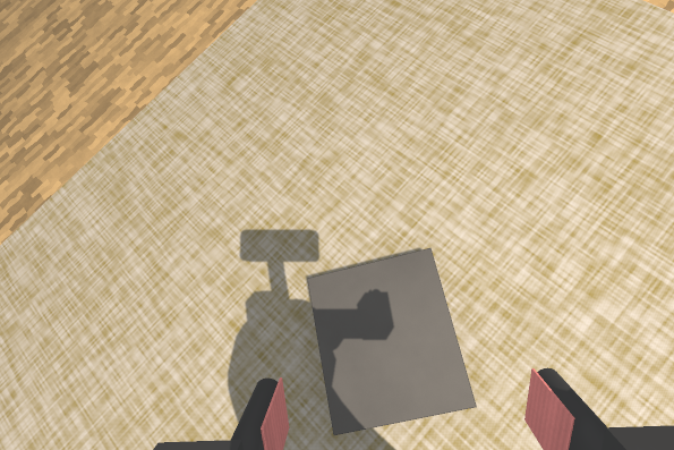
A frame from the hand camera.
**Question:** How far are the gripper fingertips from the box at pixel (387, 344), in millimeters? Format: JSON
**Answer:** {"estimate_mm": 175}

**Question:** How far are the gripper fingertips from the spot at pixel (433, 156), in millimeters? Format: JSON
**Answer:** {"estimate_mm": 286}

